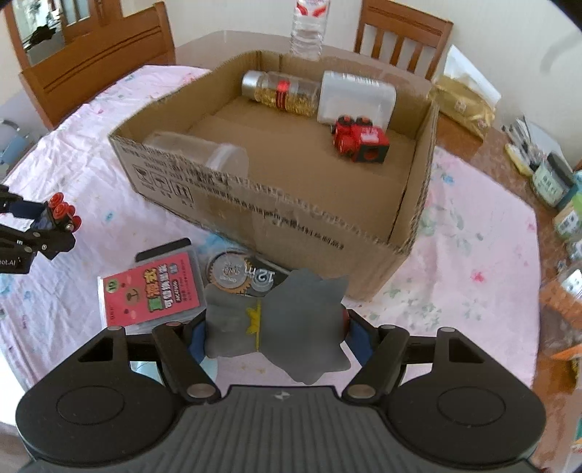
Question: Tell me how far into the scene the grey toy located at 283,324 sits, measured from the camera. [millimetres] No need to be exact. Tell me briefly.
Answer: 114 millimeters.

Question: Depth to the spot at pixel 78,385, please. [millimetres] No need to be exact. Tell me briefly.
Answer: Around 46 millimeters.

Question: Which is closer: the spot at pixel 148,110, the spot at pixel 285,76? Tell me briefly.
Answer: The nearer one is the spot at pixel 148,110.

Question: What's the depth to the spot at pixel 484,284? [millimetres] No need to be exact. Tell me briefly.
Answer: 216 millimeters or so.

